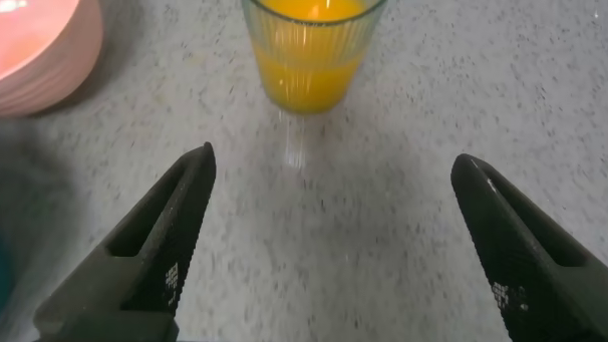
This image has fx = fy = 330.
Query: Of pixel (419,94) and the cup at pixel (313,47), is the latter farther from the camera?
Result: No
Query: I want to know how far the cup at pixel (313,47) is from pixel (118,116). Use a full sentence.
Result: The cup at pixel (313,47) and pixel (118,116) sit about 166mm from each other.
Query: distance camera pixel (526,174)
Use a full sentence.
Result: From where the picture was taken, pixel (526,174) is about 250mm away.
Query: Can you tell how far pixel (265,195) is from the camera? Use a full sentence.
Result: Pixel (265,195) has a depth from the camera of 235mm.
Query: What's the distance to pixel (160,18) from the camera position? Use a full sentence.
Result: The camera is separated from pixel (160,18) by 275mm.
